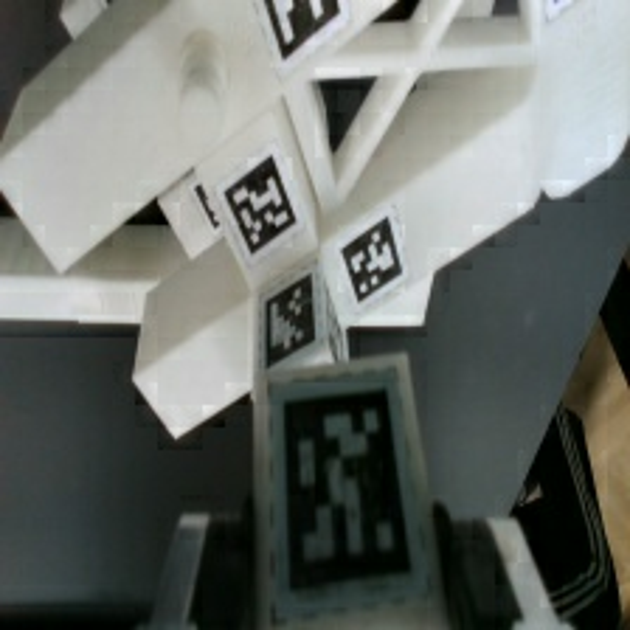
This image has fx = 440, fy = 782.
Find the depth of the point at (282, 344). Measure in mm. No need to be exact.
160
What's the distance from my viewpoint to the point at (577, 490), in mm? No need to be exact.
1312
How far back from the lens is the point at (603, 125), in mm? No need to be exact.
164
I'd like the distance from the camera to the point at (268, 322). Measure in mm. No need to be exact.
167
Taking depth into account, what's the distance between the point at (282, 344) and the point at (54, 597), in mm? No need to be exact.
432
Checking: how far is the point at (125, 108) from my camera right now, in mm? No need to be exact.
140
